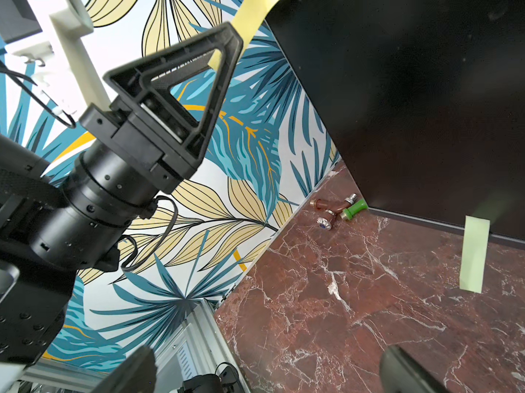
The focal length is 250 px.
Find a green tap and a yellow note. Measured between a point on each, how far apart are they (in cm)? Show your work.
Green tap: at (347, 214), depth ≈ 57.9 cm
Yellow note: at (475, 246), depth ≈ 25.5 cm
Gap in the image plane ≈ 4.2 cm
Depth gap = 57.9 − 25.5 = 32.4 cm
Straight-line distance = √(gap in the image plane² + depth gap²) = √(4.2² + 32.4²) = 32.7 cm
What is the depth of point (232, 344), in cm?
58.1
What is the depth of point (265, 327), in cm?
55.7
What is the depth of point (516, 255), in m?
0.382
